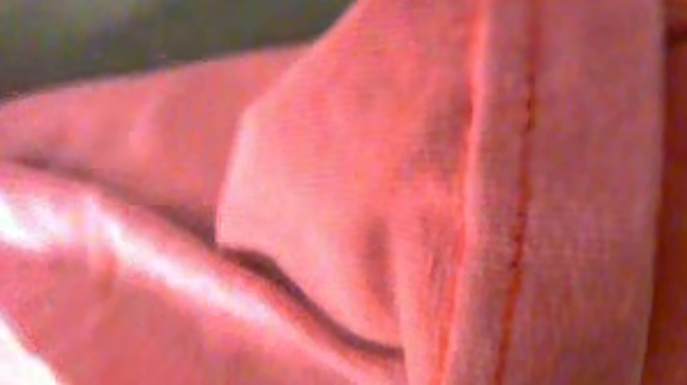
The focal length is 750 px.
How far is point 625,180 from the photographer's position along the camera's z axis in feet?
0.246

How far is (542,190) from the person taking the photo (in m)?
0.077

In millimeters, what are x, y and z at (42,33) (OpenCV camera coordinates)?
(-93, -51, 257)

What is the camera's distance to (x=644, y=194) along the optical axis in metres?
0.074

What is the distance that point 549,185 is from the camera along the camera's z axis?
77mm

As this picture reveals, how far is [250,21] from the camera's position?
20.6 centimetres

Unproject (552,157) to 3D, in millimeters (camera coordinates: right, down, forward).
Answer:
(22, -4, 77)

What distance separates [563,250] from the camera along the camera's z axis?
0.251ft

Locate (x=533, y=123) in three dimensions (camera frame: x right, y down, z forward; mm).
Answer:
(20, -7, 78)

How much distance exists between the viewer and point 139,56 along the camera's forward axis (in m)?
0.234

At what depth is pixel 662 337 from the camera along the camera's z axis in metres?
0.079

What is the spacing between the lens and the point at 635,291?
7.5 centimetres
